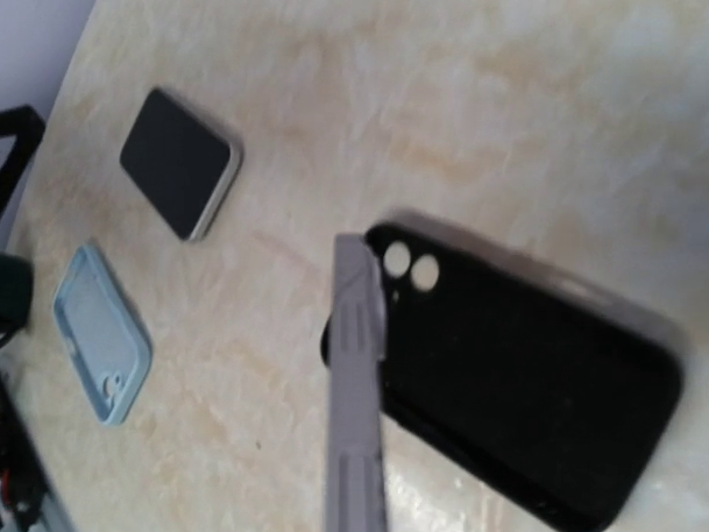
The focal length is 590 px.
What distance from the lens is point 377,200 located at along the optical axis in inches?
11.29

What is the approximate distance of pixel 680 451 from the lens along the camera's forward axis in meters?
0.183

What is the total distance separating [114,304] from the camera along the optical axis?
415mm

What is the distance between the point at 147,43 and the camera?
478 millimetres

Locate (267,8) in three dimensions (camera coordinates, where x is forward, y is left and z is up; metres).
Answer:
(0.374, 0.058, 0.171)

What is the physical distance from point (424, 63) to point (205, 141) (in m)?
0.160

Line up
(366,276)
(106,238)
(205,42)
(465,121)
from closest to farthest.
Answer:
(366,276) → (465,121) → (205,42) → (106,238)

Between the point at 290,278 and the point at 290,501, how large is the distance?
11.6 cm

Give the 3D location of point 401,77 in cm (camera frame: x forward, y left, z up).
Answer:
(29.1, -2.3, 9.5)

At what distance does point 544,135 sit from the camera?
23.6 centimetres

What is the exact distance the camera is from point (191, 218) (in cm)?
36.7

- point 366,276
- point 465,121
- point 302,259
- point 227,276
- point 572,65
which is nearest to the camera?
point 366,276

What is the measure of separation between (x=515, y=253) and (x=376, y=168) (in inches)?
3.47

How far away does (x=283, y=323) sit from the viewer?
314 mm

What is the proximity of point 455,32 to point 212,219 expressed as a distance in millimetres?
189

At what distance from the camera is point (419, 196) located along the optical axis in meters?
0.271

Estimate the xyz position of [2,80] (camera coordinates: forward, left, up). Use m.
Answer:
(0.587, 0.391, 0.207)

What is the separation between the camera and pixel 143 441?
15.15 inches

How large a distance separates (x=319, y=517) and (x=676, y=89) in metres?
0.247

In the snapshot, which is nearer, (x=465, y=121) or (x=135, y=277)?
(x=465, y=121)

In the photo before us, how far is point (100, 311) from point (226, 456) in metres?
0.184

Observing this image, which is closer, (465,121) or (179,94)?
(465,121)

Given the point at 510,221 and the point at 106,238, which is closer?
the point at 510,221
